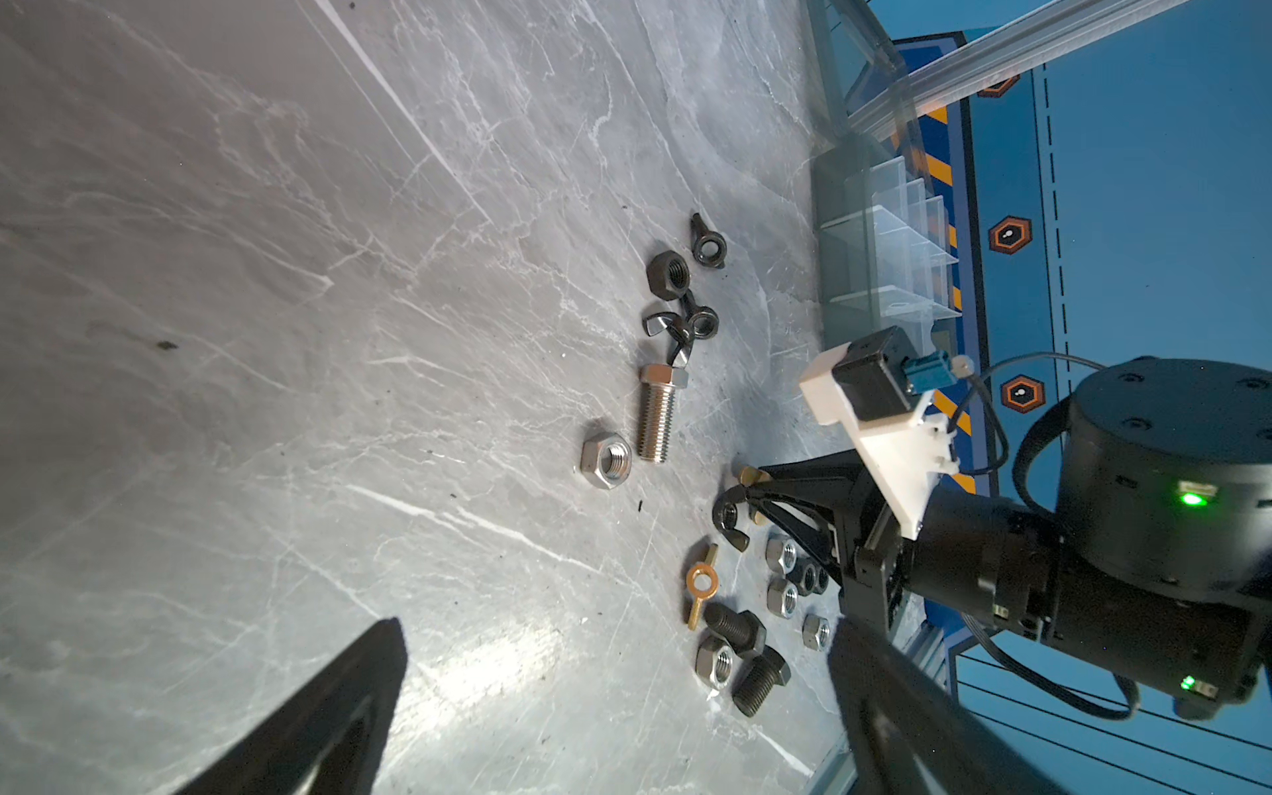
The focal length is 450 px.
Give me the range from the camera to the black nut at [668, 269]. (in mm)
~255 mm.
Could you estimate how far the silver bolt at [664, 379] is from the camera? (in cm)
~23.7 cm.
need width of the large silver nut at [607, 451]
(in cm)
~2.7 cm.
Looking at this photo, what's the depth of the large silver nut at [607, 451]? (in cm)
~22.5 cm.
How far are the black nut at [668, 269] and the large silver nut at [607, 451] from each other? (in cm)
~10.4 cm.
